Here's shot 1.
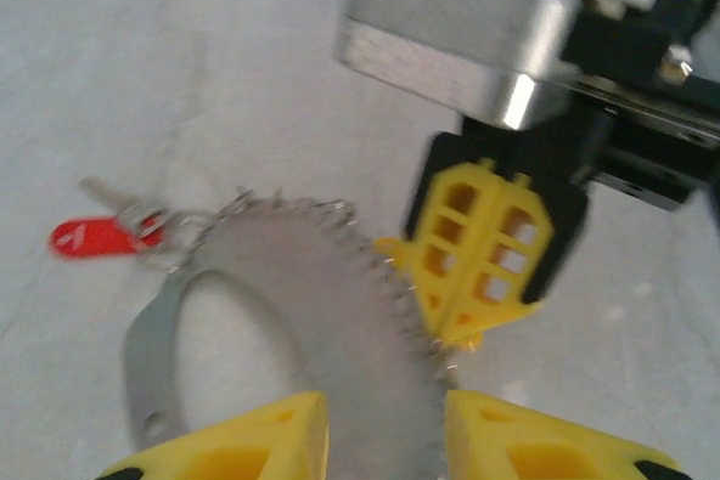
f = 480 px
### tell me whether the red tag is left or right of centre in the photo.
Left.

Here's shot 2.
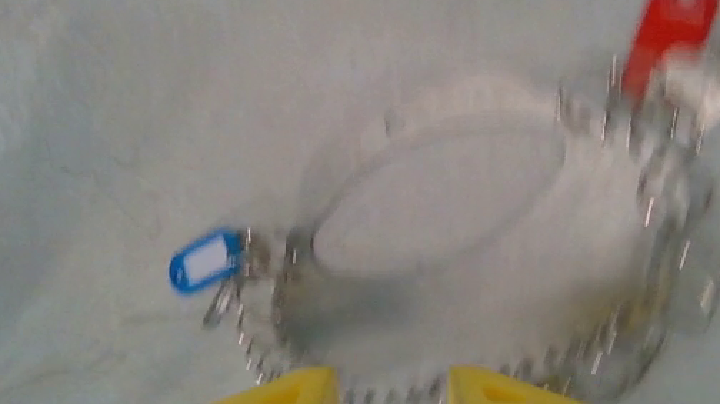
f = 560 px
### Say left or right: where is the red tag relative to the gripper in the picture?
Right.

